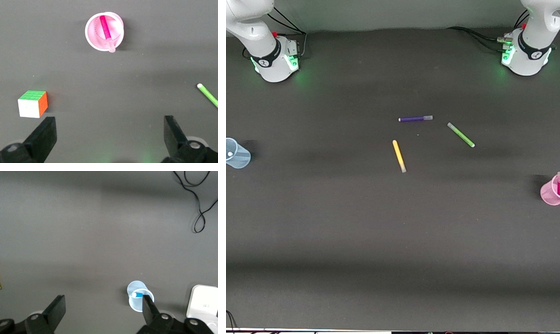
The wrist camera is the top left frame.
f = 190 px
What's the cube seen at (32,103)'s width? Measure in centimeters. about 8.7 centimeters
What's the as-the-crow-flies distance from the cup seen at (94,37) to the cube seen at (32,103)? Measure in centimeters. about 27.6 centimeters
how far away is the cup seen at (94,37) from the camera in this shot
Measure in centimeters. about 47.9 centimeters
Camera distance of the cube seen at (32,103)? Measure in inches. about 21.3 inches
